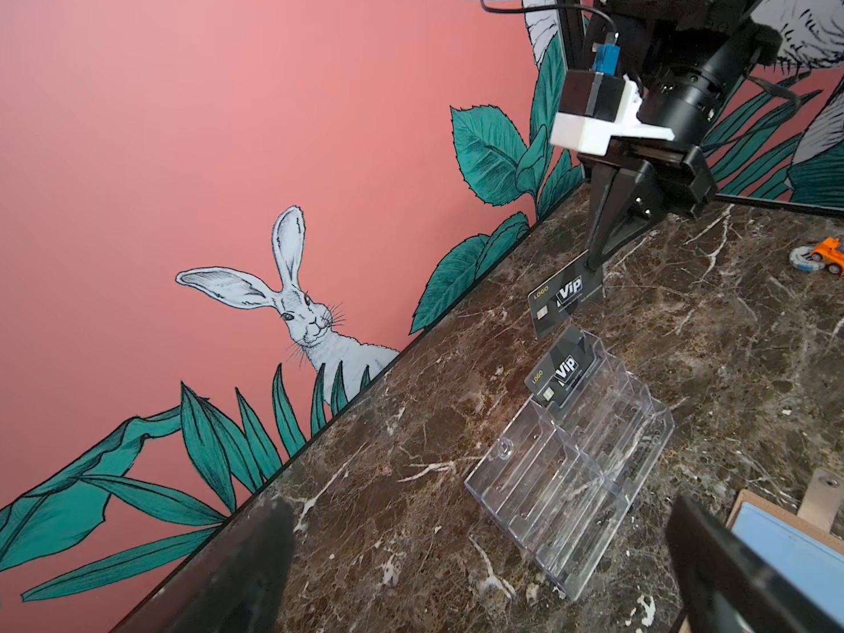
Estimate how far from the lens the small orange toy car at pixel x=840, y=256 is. About 0.467 m
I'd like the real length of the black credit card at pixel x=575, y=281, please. About 0.079 m
